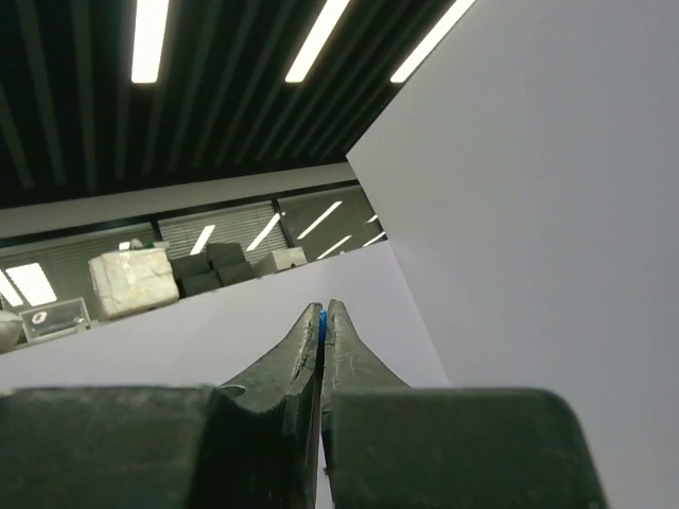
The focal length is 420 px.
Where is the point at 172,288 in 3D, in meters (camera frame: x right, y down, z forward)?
(-0.733, 0.137, 1.808)

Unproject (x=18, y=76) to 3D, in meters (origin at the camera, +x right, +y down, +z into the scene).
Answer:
(-1.209, -0.675, 1.551)

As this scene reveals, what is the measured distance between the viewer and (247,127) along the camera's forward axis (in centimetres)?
225.3

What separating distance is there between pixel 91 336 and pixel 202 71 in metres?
1.444

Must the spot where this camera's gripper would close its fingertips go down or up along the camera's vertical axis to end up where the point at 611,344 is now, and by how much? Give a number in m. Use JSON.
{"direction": "down", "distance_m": 0.125}

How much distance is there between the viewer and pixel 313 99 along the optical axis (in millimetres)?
2256

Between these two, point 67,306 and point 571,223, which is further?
point 67,306

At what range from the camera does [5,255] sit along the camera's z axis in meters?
1.955

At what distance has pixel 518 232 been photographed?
2.519ft

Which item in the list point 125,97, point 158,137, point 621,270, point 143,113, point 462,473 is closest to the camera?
point 462,473

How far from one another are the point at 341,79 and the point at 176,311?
1791 millimetres

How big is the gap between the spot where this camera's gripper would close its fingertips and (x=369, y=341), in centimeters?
85.3

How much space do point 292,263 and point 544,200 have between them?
1.683 meters

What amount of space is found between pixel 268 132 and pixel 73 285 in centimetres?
128.1

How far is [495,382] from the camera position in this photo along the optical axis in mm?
924

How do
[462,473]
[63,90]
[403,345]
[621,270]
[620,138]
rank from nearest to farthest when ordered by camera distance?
[462,473]
[620,138]
[621,270]
[403,345]
[63,90]

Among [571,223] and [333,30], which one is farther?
[333,30]

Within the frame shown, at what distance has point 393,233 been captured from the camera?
1.059m

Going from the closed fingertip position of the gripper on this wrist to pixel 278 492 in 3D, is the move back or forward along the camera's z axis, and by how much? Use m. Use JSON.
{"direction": "back", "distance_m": 0.089}

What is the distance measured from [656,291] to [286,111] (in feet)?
6.542

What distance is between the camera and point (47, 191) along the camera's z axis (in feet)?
6.783

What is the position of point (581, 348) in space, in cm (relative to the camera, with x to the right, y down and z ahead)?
(42.3, 16.1, 73.2)

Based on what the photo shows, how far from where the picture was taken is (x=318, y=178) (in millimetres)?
2815

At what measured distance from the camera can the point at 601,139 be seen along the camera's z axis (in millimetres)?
612

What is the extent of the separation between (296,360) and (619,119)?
674 mm

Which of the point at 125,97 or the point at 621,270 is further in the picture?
the point at 125,97

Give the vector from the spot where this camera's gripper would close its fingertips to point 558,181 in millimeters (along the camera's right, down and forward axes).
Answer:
(359, -142, 530)
